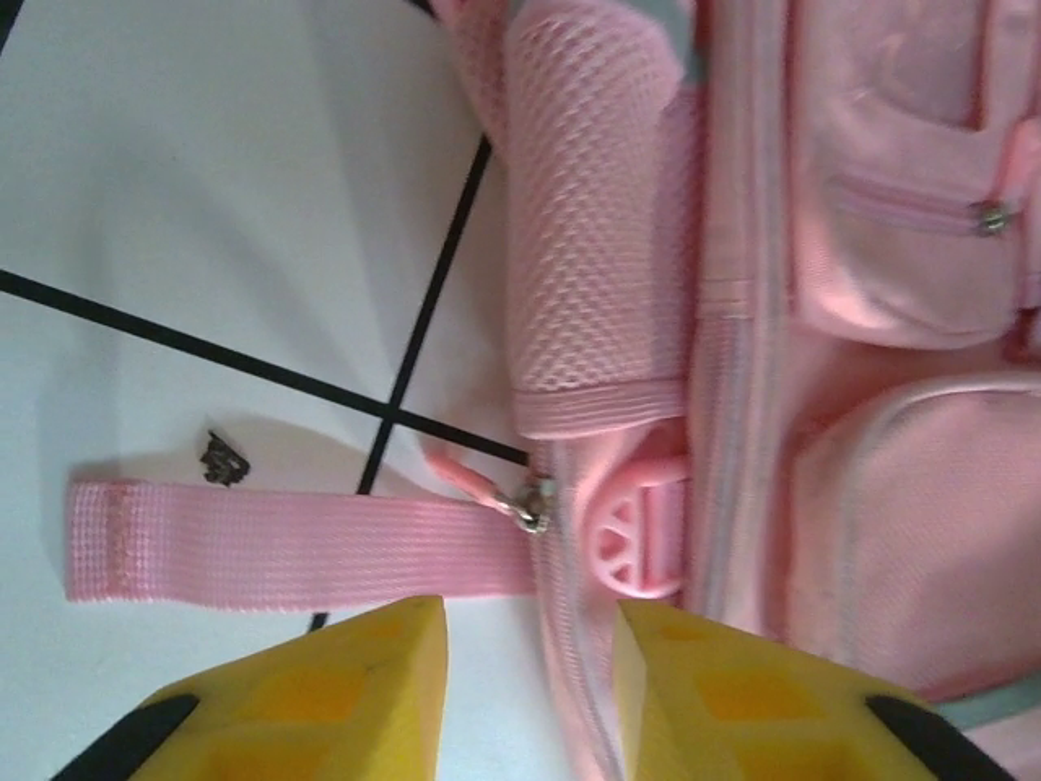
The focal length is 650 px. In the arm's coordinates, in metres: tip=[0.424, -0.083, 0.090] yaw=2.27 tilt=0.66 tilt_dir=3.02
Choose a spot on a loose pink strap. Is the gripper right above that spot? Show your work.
Loose pink strap: at (295, 545)
Where the gripper would land: (375, 524)
Offset right in the image ≈ -0.019 m
Offset up in the image ≈ -0.004 m
Image right, in the arm's axes = (cos(yaw), sin(yaw)) = (cos(2.27), sin(2.27)) = (-0.644, 0.765)
Image up, in the arm's axes = (-sin(yaw), cos(yaw)) = (-0.765, -0.644)
Move = offset right · image right + offset up · image up = -0.019 · (-0.644, 0.765) + (-0.004) · (-0.765, -0.644) = (0.015, -0.012) m
Target = tip + move = (0.424, -0.083) + (0.015, -0.012) = (0.439, -0.095) m
Distance to move = √(0.015² + (-0.012)²) = 0.019 m
Lined up (within 0.02 m)? 0.019 < 0.02, so yes
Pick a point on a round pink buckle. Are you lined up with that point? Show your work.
Round pink buckle: at (627, 534)
Where the gripper would land: (375, 524)
Offset right in the image ≈ 0.049 m
Offset up in the image ≈ -0.001 m
Image right, in the arm's axes = (cos(yaw), sin(yaw)) = (cos(2.27), sin(2.27)) = (-0.644, 0.765)
Image up, in the arm's axes = (-sin(yaw), cos(yaw)) = (-0.765, -0.644)
Move = offset right · image right + offset up · image up = 0.049 · (-0.644, 0.765) + (-0.001) · (-0.765, -0.644) = (-0.031, 0.038) m
Target = tip + move = (0.424, -0.083) + (-0.031, 0.038) = (0.393, -0.045) m
Distance to move = √((-0.031)² + 0.038²) = 0.049 m
Lined up (within 0.02 m)? 0.049 ≥ 0.02, so no
